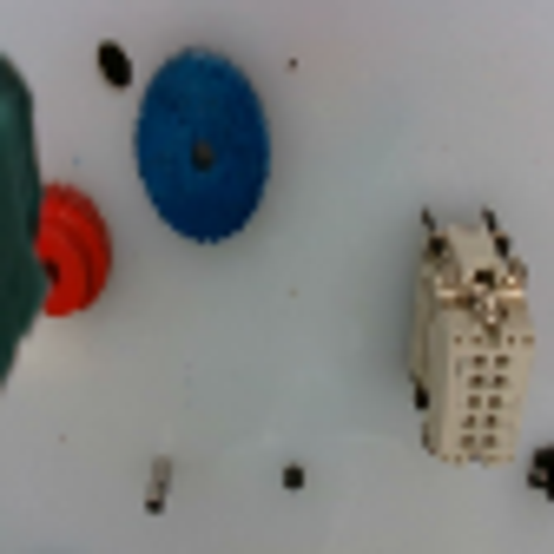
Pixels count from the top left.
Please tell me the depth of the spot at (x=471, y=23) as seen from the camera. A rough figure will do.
0.23 metres.
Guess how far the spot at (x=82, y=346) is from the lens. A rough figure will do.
0.31 metres.
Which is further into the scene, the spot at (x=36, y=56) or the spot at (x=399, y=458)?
The spot at (x=399, y=458).
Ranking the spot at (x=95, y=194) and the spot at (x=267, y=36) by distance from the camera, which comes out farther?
The spot at (x=95, y=194).
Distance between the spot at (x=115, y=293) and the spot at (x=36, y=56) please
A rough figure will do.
0.15 metres.
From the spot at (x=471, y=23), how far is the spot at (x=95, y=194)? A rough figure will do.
0.23 metres.
